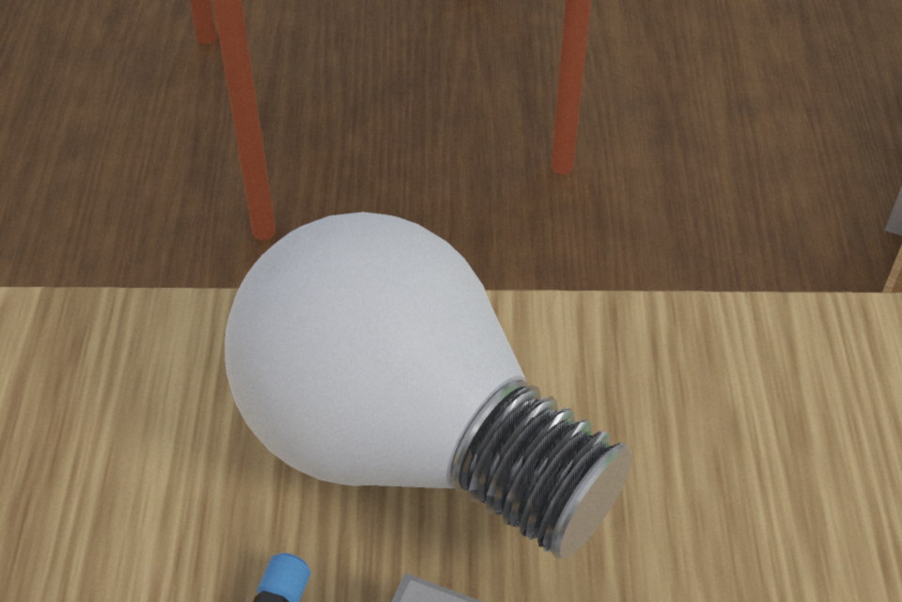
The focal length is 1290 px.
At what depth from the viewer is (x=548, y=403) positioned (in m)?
0.246

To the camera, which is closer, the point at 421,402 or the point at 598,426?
the point at 421,402

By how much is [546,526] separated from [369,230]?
0.066 meters

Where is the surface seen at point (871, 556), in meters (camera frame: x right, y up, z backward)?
(0.087, -0.053, -0.267)

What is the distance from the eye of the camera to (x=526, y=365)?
0.980 ft

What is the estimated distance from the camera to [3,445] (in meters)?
0.284

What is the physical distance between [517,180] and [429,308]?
1362 mm

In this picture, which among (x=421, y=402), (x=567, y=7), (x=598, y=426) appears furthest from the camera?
(x=567, y=7)

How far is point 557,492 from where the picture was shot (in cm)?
23.3

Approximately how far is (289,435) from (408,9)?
5.323 ft

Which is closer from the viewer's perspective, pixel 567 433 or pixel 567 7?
pixel 567 433

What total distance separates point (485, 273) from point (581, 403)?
1206 mm

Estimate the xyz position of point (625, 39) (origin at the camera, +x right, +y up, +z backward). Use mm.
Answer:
(240, 359, -1769)

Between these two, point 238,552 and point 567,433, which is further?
point 238,552

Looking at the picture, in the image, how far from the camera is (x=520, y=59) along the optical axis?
1.741 meters

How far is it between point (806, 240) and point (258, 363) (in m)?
1.369

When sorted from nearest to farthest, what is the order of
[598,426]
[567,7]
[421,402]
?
[421,402], [598,426], [567,7]

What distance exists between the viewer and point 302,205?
156.5 cm

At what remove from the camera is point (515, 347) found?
0.302 meters

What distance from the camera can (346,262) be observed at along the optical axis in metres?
0.244

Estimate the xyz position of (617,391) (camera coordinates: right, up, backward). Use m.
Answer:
(0.038, -0.021, -0.294)

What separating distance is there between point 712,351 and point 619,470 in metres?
0.068

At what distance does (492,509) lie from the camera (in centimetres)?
24.8
